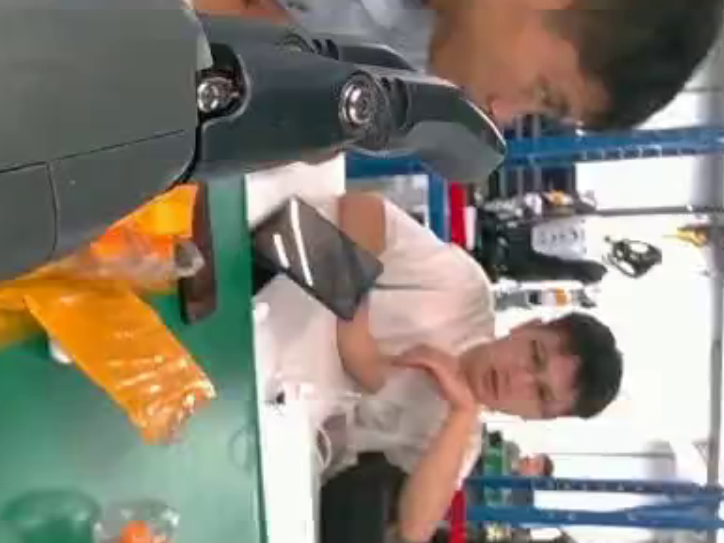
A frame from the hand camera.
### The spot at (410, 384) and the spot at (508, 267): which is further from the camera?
the spot at (508, 267)

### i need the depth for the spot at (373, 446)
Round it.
approx. 149 centimetres

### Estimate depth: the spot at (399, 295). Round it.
approx. 144 centimetres

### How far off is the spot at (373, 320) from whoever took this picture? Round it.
approx. 142 centimetres

